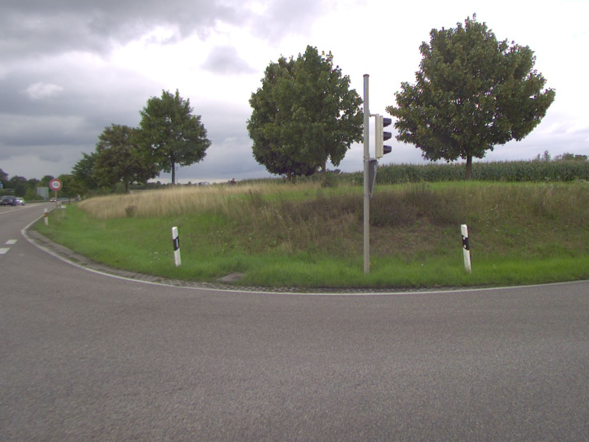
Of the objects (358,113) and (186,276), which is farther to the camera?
(358,113)

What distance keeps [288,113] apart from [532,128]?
13069 mm

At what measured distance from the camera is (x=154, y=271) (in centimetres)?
921

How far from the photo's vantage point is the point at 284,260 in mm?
9656

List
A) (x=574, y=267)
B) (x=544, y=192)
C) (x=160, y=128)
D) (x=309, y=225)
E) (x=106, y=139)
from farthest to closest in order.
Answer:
(x=106, y=139)
(x=160, y=128)
(x=544, y=192)
(x=309, y=225)
(x=574, y=267)

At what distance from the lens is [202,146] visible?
39729 mm

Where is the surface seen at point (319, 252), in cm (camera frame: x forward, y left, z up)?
(1056, -61, -71)

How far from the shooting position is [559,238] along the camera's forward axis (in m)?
12.5

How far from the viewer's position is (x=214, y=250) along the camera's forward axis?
476 inches

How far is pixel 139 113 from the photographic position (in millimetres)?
37868

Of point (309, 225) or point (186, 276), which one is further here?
point (309, 225)

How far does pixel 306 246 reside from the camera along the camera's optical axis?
11.5 meters

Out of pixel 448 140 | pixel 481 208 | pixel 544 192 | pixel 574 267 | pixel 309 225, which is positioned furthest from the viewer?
pixel 448 140

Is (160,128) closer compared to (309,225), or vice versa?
(309,225)

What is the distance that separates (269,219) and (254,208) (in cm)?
97

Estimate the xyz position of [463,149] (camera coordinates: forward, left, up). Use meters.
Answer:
(24.56, -9.58, 3.92)

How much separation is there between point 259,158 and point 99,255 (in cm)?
3125

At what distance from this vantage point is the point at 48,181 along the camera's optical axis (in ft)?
80.0

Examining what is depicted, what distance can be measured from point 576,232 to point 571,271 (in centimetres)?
544

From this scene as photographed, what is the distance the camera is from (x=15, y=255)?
37.9 feet

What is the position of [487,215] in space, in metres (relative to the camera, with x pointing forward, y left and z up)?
(13.04, -5.79, 0.16)

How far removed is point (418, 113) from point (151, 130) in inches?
919

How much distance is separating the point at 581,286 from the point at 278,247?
6649mm
